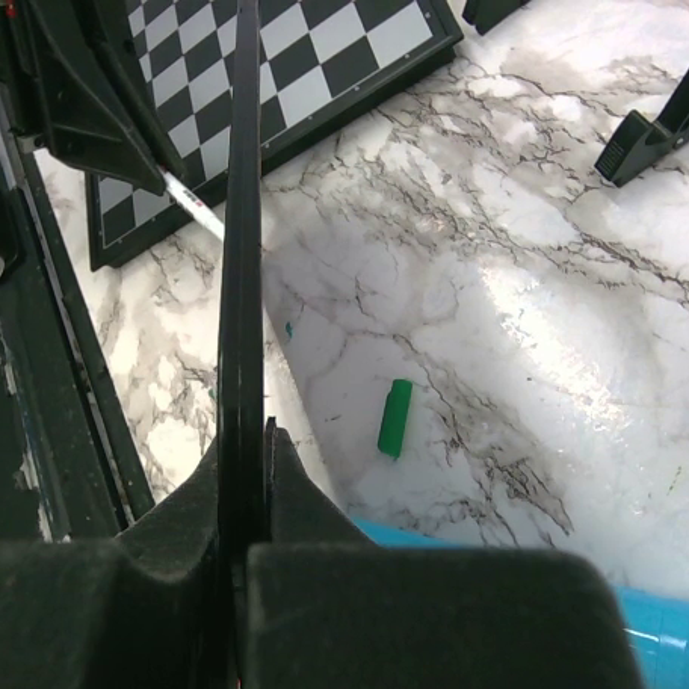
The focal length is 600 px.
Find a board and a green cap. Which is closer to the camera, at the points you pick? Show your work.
Board: pixel (278, 94), depth ≈ 41.8 cm
Green cap: pixel (395, 417), depth ≈ 32.1 cm
Comparison: 32.1 < 41.8
Answer: green cap
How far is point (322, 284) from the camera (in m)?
0.38
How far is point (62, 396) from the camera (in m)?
0.48
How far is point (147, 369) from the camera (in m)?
0.44
